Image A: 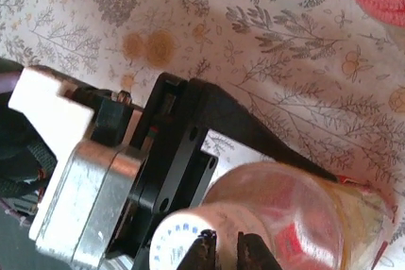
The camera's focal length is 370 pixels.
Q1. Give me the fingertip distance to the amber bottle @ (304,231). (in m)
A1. 0.040 meters

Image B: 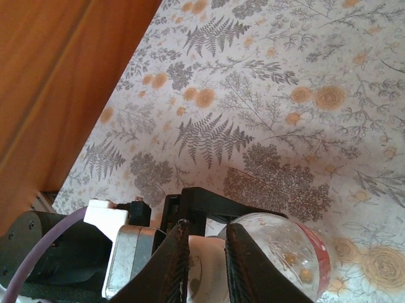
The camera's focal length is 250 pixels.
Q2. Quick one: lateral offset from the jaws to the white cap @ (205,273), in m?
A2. left: 0.001 meters

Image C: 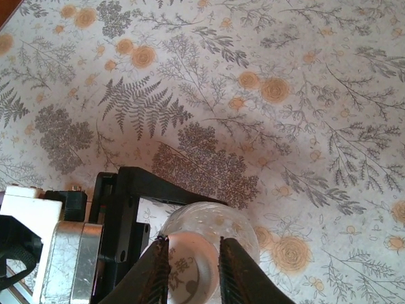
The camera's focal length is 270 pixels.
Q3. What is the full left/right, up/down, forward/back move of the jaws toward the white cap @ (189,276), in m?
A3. left: 0.002 meters; down: 0.009 meters; back: 0.003 meters

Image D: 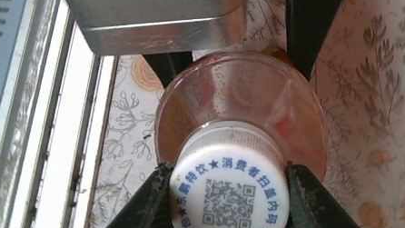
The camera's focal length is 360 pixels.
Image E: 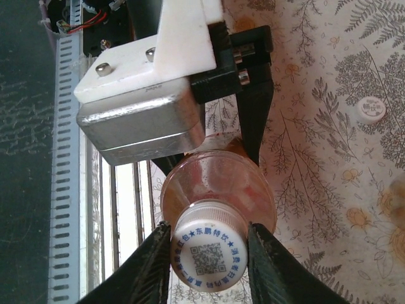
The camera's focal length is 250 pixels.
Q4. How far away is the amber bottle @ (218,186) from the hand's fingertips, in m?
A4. 0.031 meters

